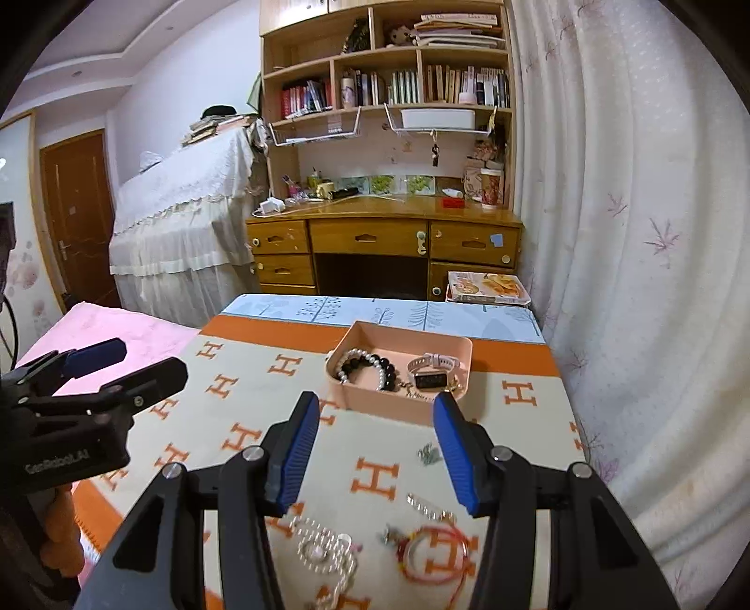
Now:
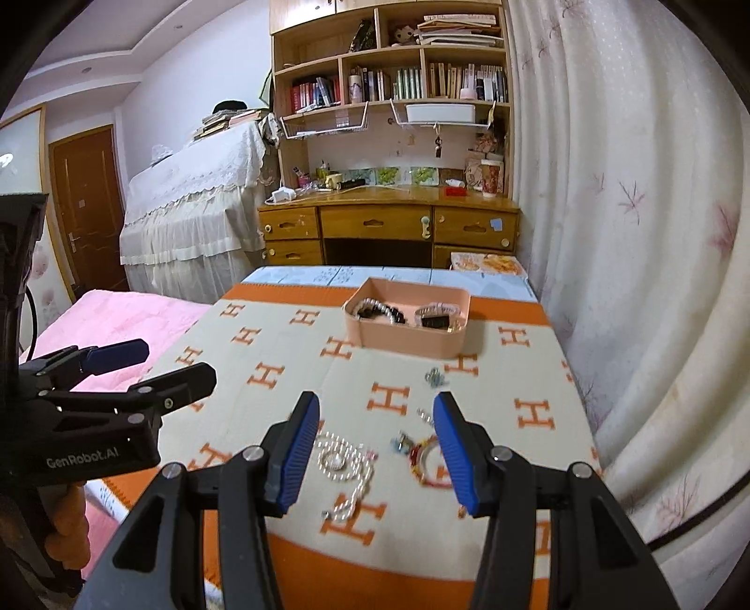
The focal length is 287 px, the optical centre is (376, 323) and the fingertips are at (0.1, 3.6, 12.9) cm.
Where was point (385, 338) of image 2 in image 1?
[373, 402]
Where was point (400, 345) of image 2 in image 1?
[390, 410]
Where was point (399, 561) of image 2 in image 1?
out of view
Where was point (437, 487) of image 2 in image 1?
[425, 584]
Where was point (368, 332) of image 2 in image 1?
[353, 396]
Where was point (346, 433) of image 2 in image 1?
[327, 520]
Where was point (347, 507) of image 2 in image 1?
[329, 600]
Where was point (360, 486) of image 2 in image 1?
[343, 580]
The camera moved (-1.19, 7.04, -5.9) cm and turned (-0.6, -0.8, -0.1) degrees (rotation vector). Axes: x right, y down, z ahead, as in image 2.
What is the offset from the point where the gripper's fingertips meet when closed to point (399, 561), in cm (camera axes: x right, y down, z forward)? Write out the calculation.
Same point in image 1: out of view, so can't triangulate
Estimated depth ≈ 17.2 cm
Right of the camera ≈ 1.9 cm
Down from the camera ≈ 19.2 cm
Offset = (right, down, depth) - fingertips = (1.9, 19.2, 17.2) - (0.1, 3.6, 12.9) = (1.8, 15.6, 4.3) cm
Between the fingers? no
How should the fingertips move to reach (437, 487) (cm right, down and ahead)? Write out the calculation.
Same point in image 1: (425, 584)
Lens distortion: too large to triangulate
Estimated depth ≈ 22.8 cm
Right of the camera ≈ 5.6 cm
Down from the camera ≈ 15.1 cm
Offset = (right, down, depth) - fingertips = (5.6, 15.1, 22.8) - (0.1, 3.6, 12.9) = (5.5, 11.5, 9.9) cm
Between the fingers? no
